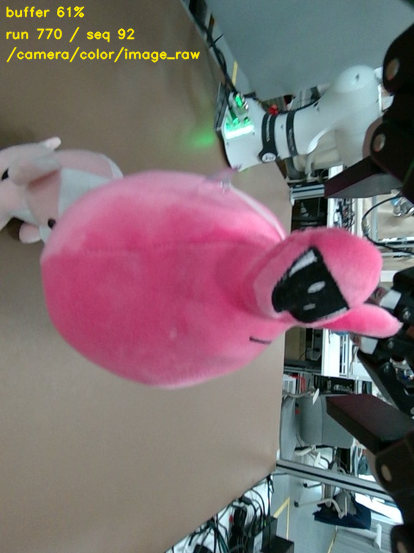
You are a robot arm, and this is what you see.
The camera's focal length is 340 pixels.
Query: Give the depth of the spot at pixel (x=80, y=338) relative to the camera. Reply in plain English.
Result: 22.1 centimetres from the camera.
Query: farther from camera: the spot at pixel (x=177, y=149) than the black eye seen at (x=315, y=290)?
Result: Yes
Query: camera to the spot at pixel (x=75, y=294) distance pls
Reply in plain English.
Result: I'd say 21.3 centimetres.
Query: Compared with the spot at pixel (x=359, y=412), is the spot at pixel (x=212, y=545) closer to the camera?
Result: No
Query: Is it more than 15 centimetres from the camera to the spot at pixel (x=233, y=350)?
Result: Yes
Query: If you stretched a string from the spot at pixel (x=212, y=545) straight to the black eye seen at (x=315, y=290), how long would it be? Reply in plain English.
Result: Straight line: 95.4 centimetres.
